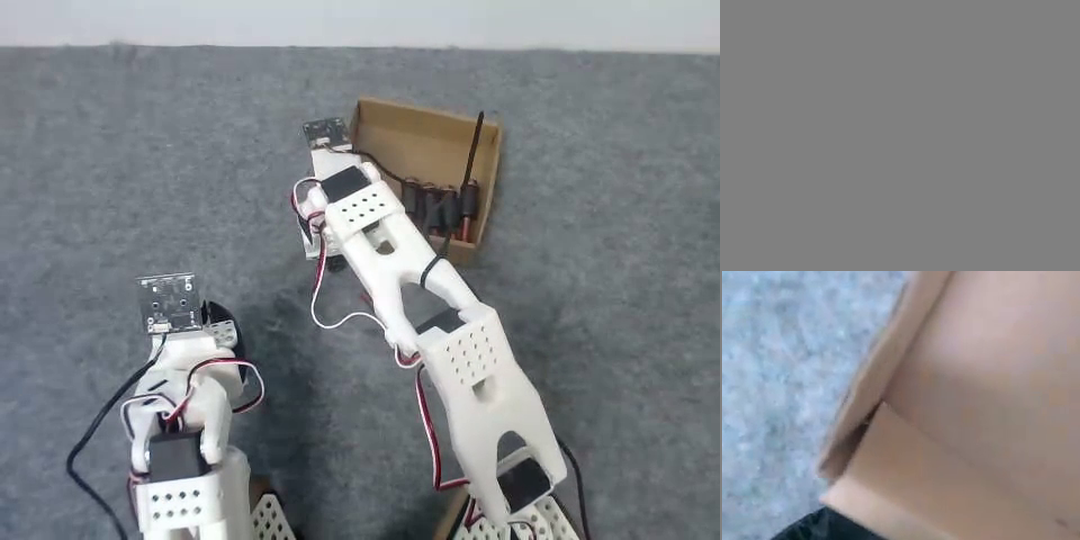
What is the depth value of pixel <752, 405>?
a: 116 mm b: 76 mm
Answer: a
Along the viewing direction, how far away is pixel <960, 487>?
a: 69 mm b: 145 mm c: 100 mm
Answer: c
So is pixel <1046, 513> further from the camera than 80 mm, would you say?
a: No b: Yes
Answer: b
